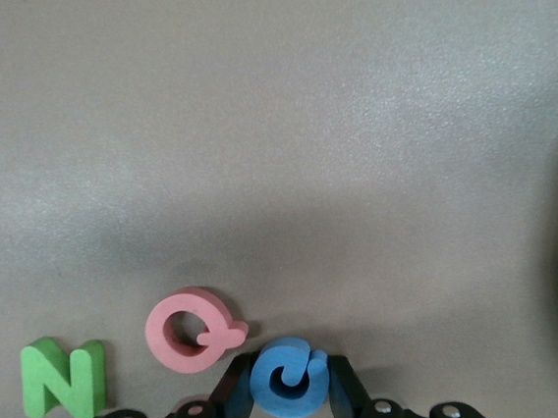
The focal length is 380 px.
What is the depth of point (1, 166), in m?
0.15
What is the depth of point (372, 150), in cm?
14.0
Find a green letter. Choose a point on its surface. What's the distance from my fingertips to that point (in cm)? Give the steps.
Where the fingertips would meet: at (291, 375), depth ≈ 16.4 cm
Green letter: at (55, 378), depth ≈ 15.2 cm
Forward = object depth − fingertip depth = 15.2 − 16.4 = -1.2 cm
Right of the fingertips ≈ -9.5 cm
Down from the fingertips ≈ -0.3 cm
Straight-line distance = √(forward² + right² + down²) = √((-1.2)² + (-9.5)² + (-0.3)²) = 9.6 cm
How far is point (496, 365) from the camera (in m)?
0.15
